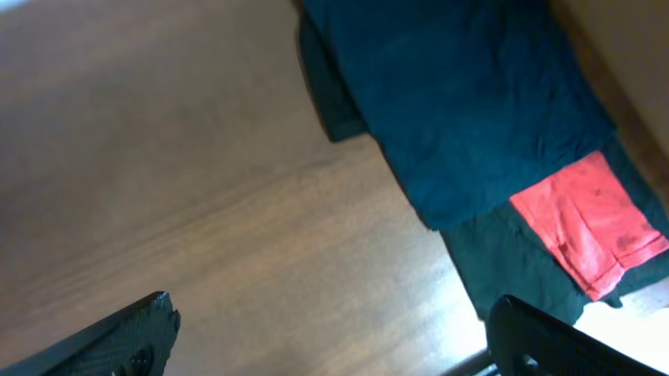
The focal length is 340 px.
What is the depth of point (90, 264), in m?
0.439
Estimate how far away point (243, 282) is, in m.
0.441
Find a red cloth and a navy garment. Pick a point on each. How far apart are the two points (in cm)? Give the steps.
Red cloth: at (600, 238), depth ≈ 43.7 cm
Navy garment: at (482, 111), depth ≈ 45.4 cm
Gap across the image ≈ 22.4 cm
Depth gap = 45.4 - 43.7 = 1.7 cm
Distance = √(gap across the image² + depth gap²) = √(22.4² + 1.7²) = 22.5 cm
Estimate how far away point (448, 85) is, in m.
0.460
